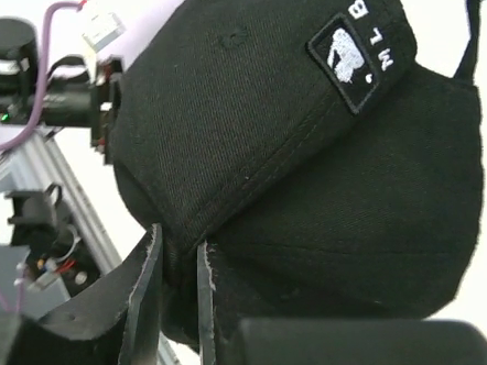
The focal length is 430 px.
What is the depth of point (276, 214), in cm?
15.0
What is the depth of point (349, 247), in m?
0.151
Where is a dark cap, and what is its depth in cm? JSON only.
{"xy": [285, 134], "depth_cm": 13.5}
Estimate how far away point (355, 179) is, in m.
0.156
